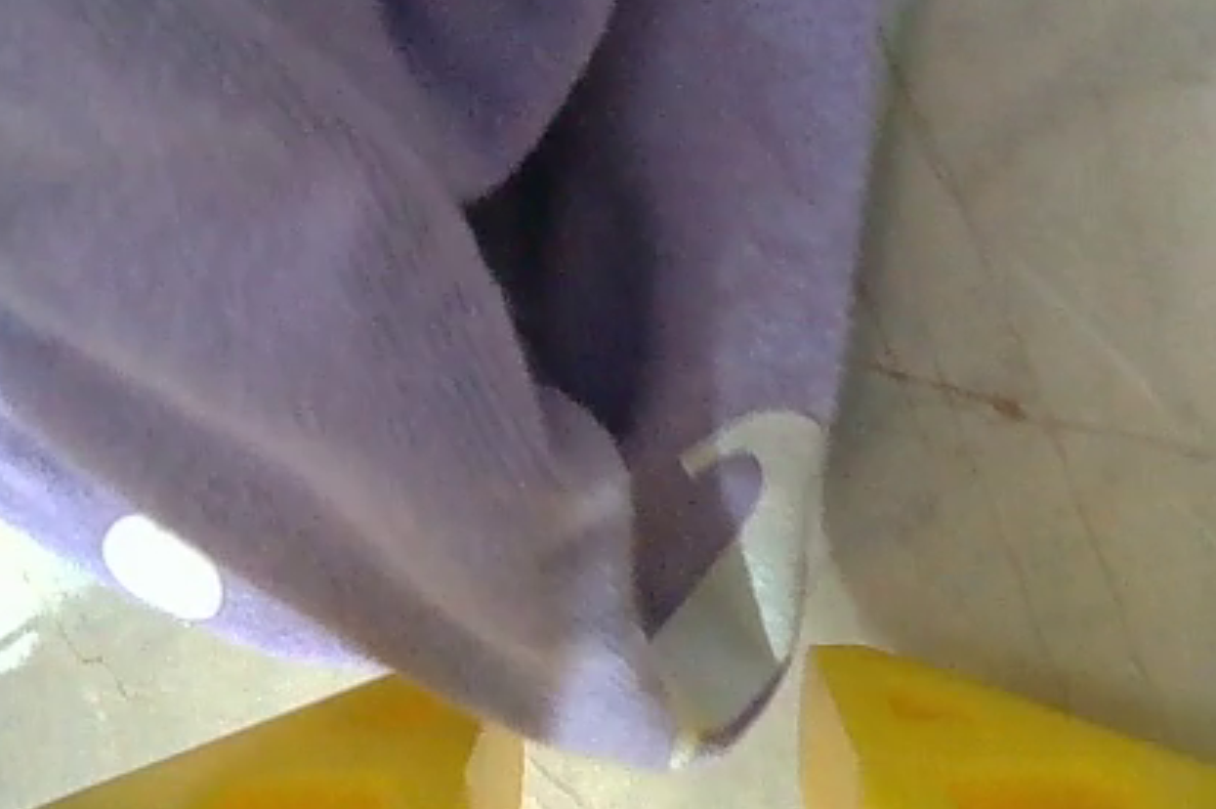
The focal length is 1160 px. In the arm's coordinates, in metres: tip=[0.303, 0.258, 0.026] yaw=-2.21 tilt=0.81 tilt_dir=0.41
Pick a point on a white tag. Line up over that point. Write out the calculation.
White tag: at (728, 593)
Where the gripper would land: (658, 707)
Gap right in the picture ≈ 0.004 m
Gap up in the picture ≈ 0.009 m
Picture right, in the arm's axes = (cos(yaw), sin(yaw)) = (cos(-2.21), sin(-2.21)) = (-0.597, -0.803)
Picture up, in the arm's axes = (-sin(yaw), cos(yaw)) = (0.803, -0.597)
Move = gap right * picture right + gap up * picture up = 0.004 * (-0.597, -0.803) + 0.009 * (0.803, -0.597) = (0.005, -0.009) m
Goal = tip + move = (0.303, 0.258) + (0.005, -0.009) = (0.308, 0.249) m
Length of the move = sqrt(0.005^2 + (-0.009)^2) = 0.010 m
Lined up before moving (within 0.02 m)? 0.010 < 0.02, so yes
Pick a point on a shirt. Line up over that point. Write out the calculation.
Shirt: at (303, 153)
Where the gripper would land: (658, 707)
Gap right in the picture ≈ -0.001 m
Gap up in the picture ≈ 0.044 m
Picture right, in the arm's axes = (cos(yaw), sin(yaw)) = (cos(-2.21), sin(-2.21)) = (-0.597, -0.803)
Picture up, in the arm's axes = (-sin(yaw), cos(yaw)) = (0.803, -0.597)
Move = gap right * picture right + gap up * picture up = -0.001 * (-0.597, -0.803) + 0.044 * (0.803, -0.597) = (0.036, -0.025) m
Goal = tip + move = (0.303, 0.258) + (0.036, -0.025) = (0.339, 0.233) m
Length of the move = sqrt(0.036^2 + (-0.025)^2) = 0.044 m
Lined up before moving (within 0.02 m)? 0.044 >= 0.02, so no
